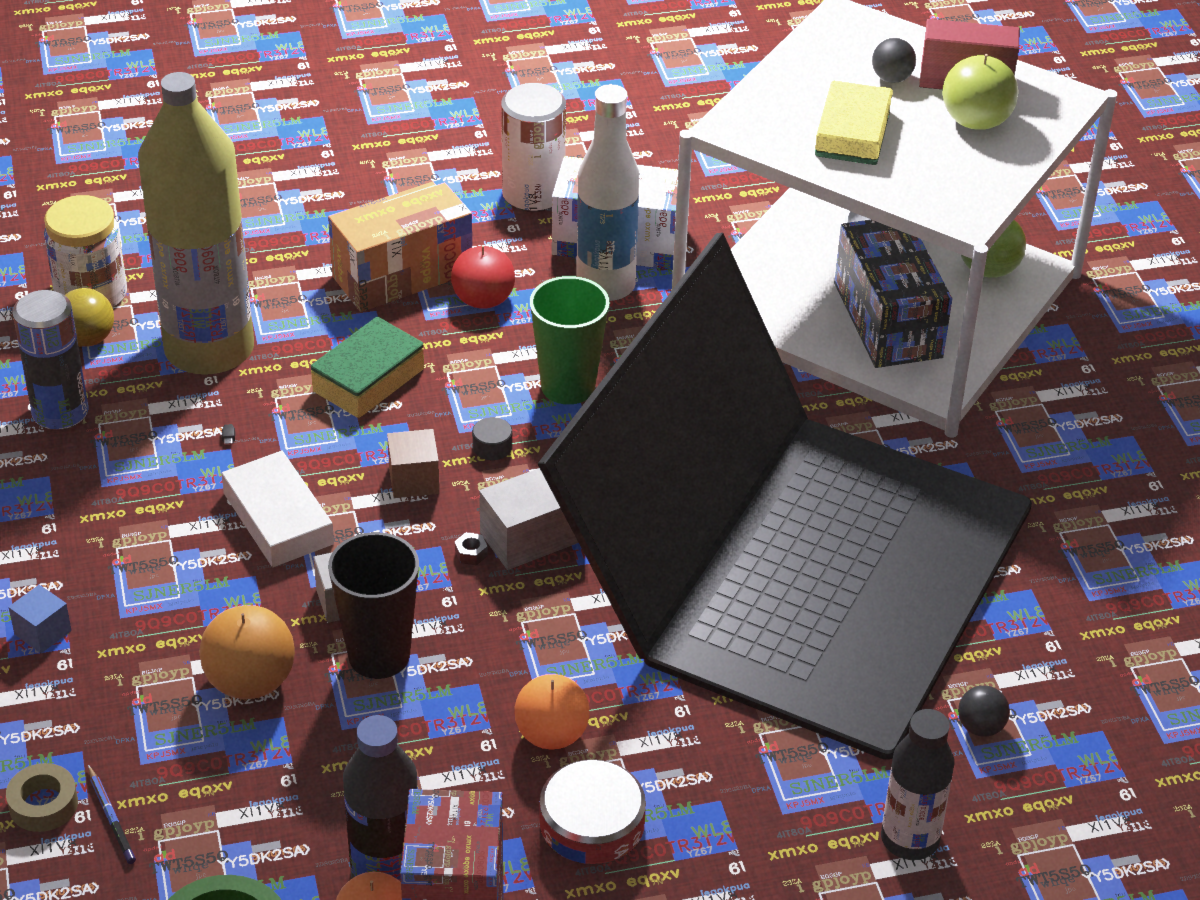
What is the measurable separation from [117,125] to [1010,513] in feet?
3.52

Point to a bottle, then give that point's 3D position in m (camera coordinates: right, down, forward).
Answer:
(195, 234), at (-0.372, -0.198, 2.266)

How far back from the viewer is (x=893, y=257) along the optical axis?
238.8 centimetres

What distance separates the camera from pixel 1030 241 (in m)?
2.56

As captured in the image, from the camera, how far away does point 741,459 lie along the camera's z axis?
2.25 m

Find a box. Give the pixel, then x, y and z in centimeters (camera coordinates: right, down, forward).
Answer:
(892, 293), at (27.8, -14.9, 234.9)

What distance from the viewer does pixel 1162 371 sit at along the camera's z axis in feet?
7.92

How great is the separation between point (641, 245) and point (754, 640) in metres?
0.53

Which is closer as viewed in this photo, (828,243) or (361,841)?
(361,841)

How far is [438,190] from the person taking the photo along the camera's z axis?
2.47 meters

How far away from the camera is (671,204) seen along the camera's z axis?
246.8 centimetres

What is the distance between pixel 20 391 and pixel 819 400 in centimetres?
76.6

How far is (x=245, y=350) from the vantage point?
2.39m

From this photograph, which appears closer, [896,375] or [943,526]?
[943,526]

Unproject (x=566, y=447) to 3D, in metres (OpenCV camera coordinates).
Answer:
(-0.028, -0.002, 2.043)

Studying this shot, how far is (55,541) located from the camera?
2218 millimetres

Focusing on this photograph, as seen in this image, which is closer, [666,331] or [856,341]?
[666,331]

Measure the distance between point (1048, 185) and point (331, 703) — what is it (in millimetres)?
1018

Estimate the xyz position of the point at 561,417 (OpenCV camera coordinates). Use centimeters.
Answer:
(-3.7, -3.1, 235.0)
